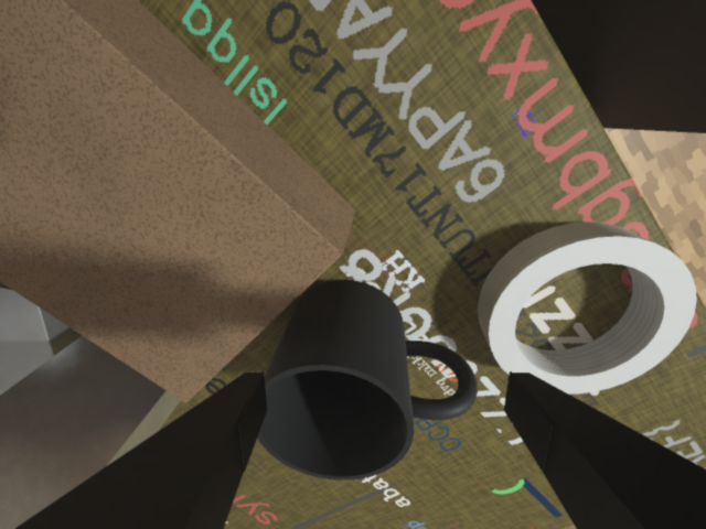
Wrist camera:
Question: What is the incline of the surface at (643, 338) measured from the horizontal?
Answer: 89 degrees

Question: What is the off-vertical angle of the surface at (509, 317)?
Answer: 90 degrees

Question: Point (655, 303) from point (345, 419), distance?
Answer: 19cm

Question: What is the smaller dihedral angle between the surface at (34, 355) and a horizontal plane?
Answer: 0 degrees

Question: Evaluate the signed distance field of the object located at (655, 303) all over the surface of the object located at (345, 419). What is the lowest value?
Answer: 2cm

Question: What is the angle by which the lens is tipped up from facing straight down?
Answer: 25 degrees

